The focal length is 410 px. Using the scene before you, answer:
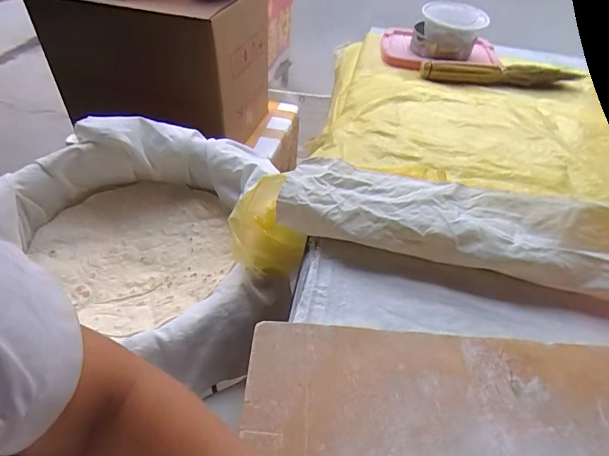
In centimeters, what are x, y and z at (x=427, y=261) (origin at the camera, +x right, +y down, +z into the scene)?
(14.9, 4.1, 49.8)

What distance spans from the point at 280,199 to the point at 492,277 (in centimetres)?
27.5

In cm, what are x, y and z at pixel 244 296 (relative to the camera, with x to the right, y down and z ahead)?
(-7.8, 9.1, 53.9)

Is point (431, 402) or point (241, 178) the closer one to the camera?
point (431, 402)

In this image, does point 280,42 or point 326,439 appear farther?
point 280,42

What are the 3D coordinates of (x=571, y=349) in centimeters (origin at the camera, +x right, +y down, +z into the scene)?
(27.7, 12.7, 42.6)

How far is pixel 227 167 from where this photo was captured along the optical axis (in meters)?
0.70

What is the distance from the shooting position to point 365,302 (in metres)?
0.48

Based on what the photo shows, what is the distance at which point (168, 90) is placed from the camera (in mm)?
1169

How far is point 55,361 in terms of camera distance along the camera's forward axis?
0.674ft

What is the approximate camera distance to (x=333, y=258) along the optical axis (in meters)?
0.52

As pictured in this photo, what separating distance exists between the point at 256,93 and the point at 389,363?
945 millimetres

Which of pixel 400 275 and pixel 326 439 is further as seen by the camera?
pixel 400 275

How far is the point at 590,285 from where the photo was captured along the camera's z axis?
47.6 cm

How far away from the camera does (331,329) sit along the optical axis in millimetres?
427

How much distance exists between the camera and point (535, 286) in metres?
0.48

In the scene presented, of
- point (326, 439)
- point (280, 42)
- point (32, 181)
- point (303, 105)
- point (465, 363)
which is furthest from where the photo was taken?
point (280, 42)

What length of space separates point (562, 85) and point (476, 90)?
8.98 inches

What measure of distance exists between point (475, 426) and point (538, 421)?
2.43 inches

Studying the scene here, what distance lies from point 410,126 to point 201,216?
0.39 meters

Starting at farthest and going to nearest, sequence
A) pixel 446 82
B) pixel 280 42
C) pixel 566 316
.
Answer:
pixel 280 42, pixel 446 82, pixel 566 316

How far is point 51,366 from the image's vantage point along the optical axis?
0.665 feet

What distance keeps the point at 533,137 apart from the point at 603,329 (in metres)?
0.34
